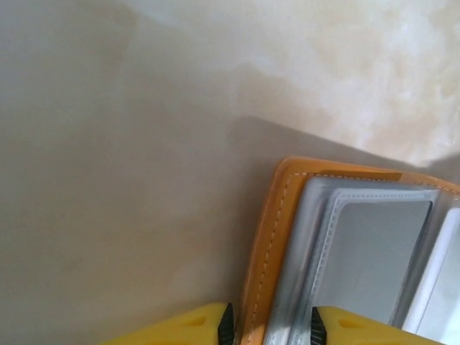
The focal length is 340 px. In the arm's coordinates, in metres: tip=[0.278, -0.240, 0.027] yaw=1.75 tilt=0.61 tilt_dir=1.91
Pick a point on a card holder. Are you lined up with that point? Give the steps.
Card holder: pixel (268, 238)
Where the gripper would land, going straight down: (273, 321)
Gap right in the picture ≈ 0.000 m
Gap up in the picture ≈ 0.023 m
Picture right, in the arm's axes = (cos(yaw), sin(yaw)) = (cos(1.75), sin(1.75)) = (-0.178, 0.984)
Picture up, in the arm's axes = (-sin(yaw), cos(yaw)) = (-0.984, -0.178)
Move = gap right × picture right + gap up × picture up = 0.000 × (-0.178, 0.984) + 0.023 × (-0.984, -0.178) = (-0.023, -0.004) m
Goal = tip + move = (0.278, -0.240) + (-0.023, -0.004) = (0.255, -0.244) m
Length of the move = √((-0.023)² + (-0.004)²) = 0.023 m
Lined up (within 0.02 m)? 0.023 ≥ 0.02, so no
